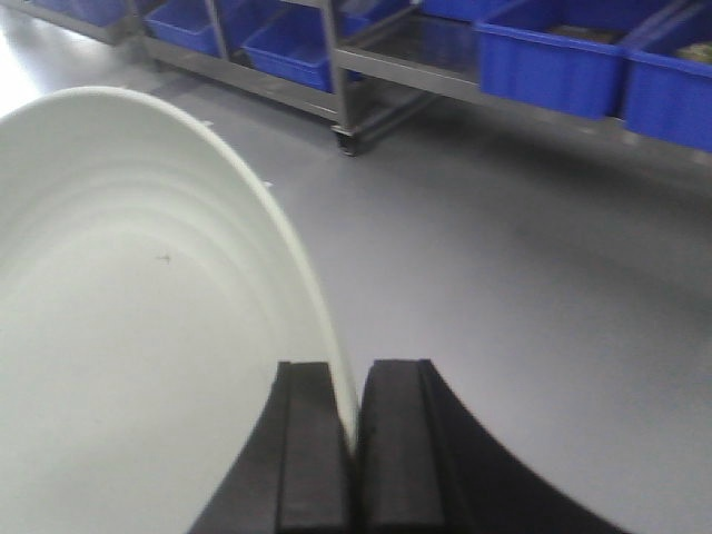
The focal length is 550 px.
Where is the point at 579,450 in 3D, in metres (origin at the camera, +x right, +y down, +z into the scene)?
(0.430, 0.390, 1.064)

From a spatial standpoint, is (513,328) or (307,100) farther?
(307,100)

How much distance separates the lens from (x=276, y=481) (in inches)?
3.24

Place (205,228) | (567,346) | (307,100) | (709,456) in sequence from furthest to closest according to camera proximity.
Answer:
(307,100) → (567,346) → (709,456) → (205,228)

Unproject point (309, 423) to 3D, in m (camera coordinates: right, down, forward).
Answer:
(-0.008, 0.031, 0.096)

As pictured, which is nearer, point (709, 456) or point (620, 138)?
point (709, 456)

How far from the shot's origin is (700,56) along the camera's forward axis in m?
1.172

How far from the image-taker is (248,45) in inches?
88.54

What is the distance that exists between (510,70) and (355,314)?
0.716 meters

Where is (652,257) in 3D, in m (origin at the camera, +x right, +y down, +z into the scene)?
(0.773, 0.027, 1.441)

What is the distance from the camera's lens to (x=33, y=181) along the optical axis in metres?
0.188

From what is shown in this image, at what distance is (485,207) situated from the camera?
1702 mm

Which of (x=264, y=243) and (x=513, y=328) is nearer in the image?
(x=264, y=243)

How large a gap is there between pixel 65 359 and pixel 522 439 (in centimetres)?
105.7

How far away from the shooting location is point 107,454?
175 millimetres

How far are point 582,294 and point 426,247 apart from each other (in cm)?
43.2

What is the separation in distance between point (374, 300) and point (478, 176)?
2.165ft

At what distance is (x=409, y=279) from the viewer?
1.491 meters

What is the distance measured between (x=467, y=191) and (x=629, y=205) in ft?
1.536

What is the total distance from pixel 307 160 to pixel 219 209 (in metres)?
1.932

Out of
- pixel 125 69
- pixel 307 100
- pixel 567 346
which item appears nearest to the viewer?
pixel 567 346

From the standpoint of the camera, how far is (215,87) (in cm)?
269.9

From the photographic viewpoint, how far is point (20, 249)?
194mm
